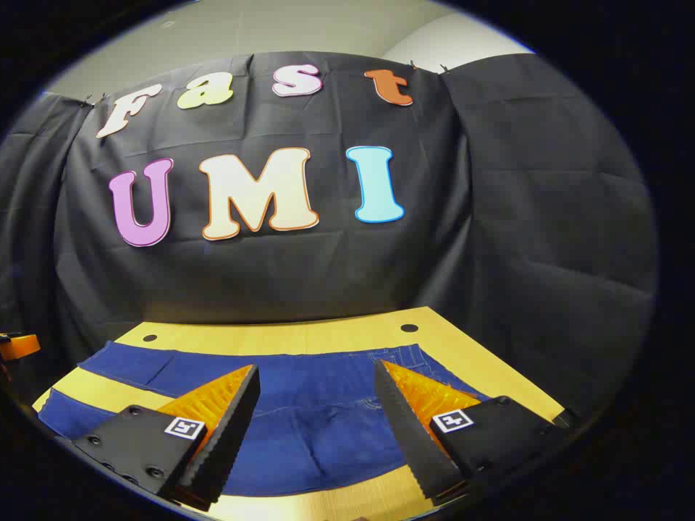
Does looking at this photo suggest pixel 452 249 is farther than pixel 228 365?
Yes

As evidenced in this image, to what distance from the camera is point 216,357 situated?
44.3cm

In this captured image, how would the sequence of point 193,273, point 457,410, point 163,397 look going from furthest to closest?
1. point 193,273
2. point 163,397
3. point 457,410

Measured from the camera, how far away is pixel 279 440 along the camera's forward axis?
0.233 meters

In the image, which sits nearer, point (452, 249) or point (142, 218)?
point (142, 218)

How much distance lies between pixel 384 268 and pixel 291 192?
371mm

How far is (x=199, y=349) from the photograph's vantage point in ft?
1.551

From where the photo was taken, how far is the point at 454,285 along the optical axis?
2.484 feet

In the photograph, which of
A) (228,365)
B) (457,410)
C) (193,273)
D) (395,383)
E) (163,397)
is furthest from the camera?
(193,273)

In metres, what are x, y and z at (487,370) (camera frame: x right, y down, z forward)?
(0.315, 0.260, 0.379)

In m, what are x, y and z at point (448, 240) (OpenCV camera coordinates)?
(0.346, -0.077, 0.733)

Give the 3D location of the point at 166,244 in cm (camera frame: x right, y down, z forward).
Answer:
(-54.4, -6.1, 54.0)

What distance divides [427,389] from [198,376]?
1.607 ft

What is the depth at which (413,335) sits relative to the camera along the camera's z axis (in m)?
0.563

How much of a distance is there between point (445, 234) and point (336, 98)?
0.623 m

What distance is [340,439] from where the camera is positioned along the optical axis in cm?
24.8

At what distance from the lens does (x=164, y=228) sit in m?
0.527

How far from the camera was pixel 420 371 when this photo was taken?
0.407 meters

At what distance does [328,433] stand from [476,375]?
1.041 ft

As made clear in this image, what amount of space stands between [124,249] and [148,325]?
31.7cm

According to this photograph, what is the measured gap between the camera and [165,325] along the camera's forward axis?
56.6 cm

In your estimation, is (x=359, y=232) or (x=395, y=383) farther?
(x=359, y=232)

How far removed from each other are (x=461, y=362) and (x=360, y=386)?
0.235 metres
